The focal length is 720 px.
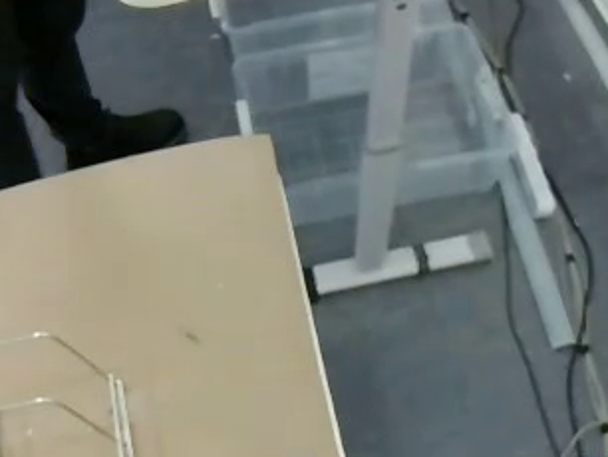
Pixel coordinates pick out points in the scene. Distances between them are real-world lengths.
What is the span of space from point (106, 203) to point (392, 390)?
3.485ft

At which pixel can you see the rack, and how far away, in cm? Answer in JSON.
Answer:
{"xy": [46, 422], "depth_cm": 42.3}

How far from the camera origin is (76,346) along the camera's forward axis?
452mm

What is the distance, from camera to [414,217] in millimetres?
1689

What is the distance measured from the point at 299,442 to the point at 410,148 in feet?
4.440

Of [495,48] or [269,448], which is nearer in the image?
[269,448]

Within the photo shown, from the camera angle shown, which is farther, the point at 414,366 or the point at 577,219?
the point at 577,219

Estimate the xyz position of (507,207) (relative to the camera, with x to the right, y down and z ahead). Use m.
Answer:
(0.486, -0.057, 1.691)

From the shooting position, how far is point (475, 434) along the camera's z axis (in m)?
1.403

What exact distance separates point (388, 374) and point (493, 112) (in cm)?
70.7

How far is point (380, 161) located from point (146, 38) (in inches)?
41.03

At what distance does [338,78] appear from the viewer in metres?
1.773

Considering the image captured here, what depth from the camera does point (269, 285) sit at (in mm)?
474

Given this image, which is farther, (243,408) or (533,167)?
(533,167)

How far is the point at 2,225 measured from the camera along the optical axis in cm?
50.7

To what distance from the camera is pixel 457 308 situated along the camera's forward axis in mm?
1554

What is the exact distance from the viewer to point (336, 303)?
1.571 metres

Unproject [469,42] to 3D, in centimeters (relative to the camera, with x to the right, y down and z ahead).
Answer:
(42.4, -49.8, 183.2)
